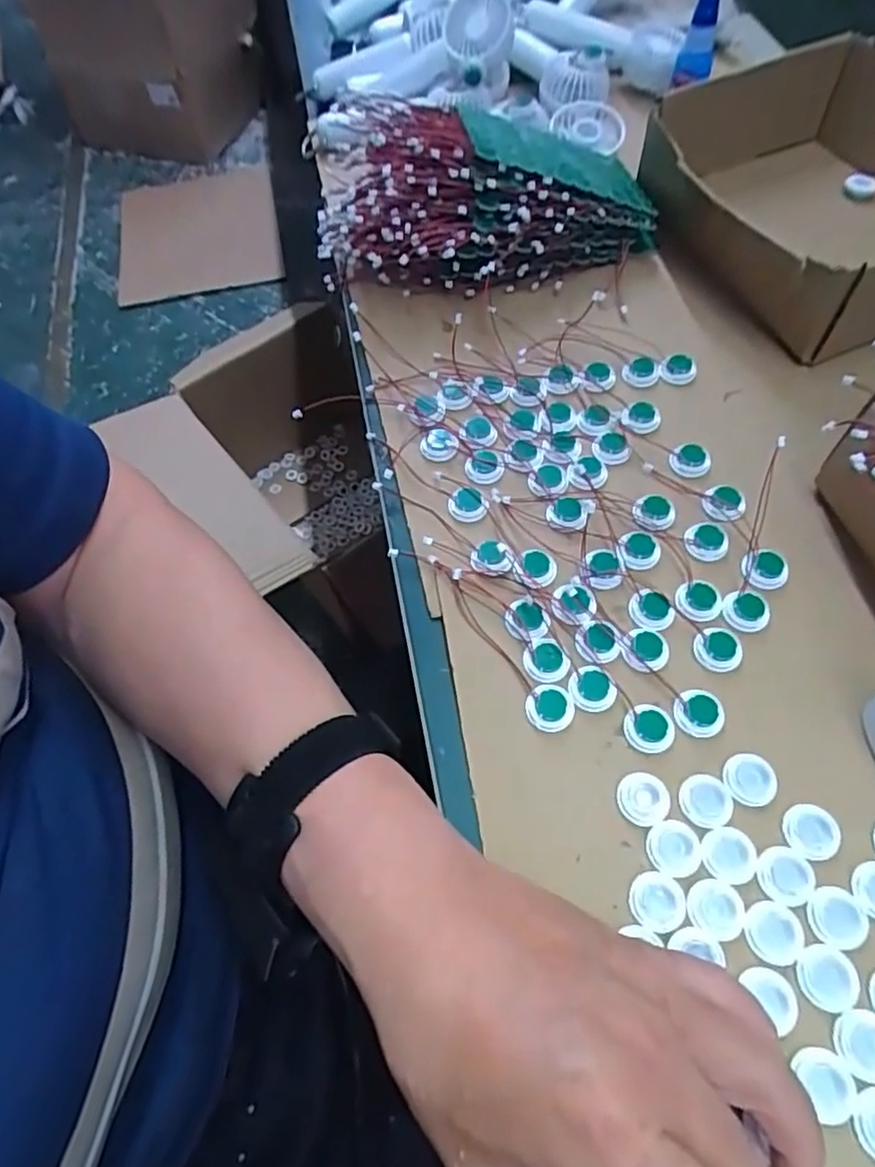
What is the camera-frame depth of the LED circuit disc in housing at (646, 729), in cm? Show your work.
Edge pixels: (622, 729), (675, 729)
Real span across the view ≈ 2.5 cm
Apparent span = 675 - 622 = 53 px
Focal length ≈ 650 px
Depth = focal length × real span / apparent span = 650 × 2.5 / 53 = 30.7 cm
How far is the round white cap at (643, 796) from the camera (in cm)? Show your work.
Edge pixels: (643, 772), (643, 828)
Real span across the view ≈ 2.6 cm
Apparent span = 828 - 772 = 56 px
Depth = focal length × real span / apparent span = 650 × 2.6 / 56 = 30.2 cm
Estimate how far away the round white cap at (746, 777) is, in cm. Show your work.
Edge pixels: (723, 781), (777, 781)
Real span across the view ≈ 2.5 cm
Apparent span = 777 - 723 = 54 px
Depth = focal length × real span / apparent span = 650 × 2.5 / 54 = 30.1 cm
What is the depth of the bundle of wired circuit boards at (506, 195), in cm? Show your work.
Edge pixels: (320, 208), (656, 220)
Real span across the view ≈ 22.8 cm
Apparent span = √((656 - 320)² + (220 - 208)²) = 336 px
Depth = focal length × real span / apparent span = 650 × 22.8 / 336 = 44.1 cm
